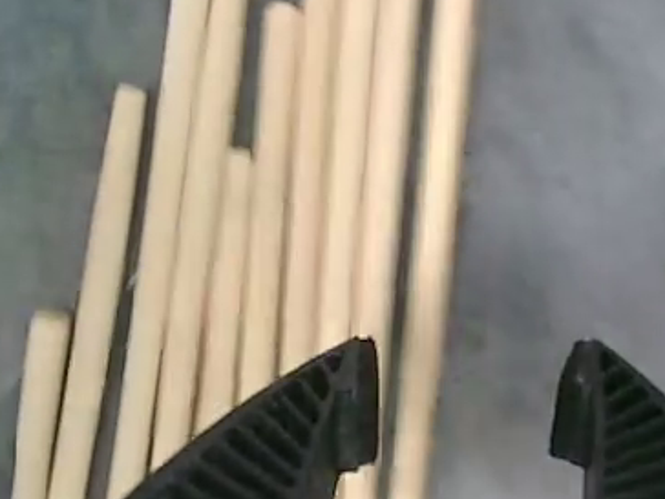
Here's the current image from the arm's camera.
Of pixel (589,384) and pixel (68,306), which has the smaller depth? pixel (589,384)
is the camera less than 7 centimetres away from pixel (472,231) no
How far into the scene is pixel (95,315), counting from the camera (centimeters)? 13.9
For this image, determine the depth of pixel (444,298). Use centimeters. 13.8
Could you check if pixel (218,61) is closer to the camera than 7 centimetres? no
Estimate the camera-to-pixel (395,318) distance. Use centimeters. 14.0
